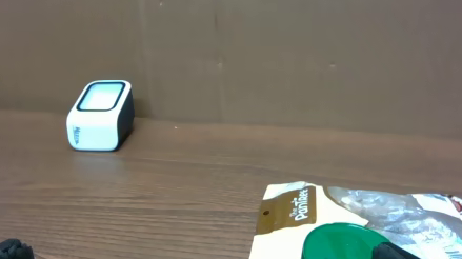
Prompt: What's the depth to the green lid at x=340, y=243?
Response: 236 mm

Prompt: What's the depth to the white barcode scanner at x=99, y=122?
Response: 550 mm

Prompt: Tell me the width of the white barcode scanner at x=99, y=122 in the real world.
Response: 113 mm

